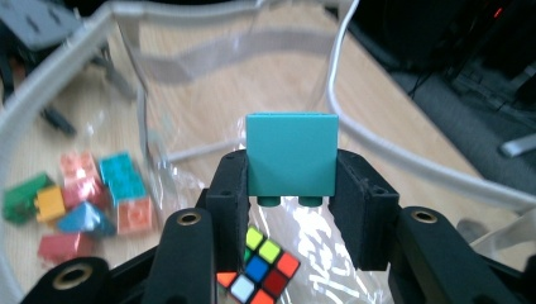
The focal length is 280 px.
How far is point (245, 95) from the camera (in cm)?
41.2
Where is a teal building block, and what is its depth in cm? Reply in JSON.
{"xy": [291, 139], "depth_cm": 9.3}
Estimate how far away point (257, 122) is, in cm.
9.2
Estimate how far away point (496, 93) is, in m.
1.591
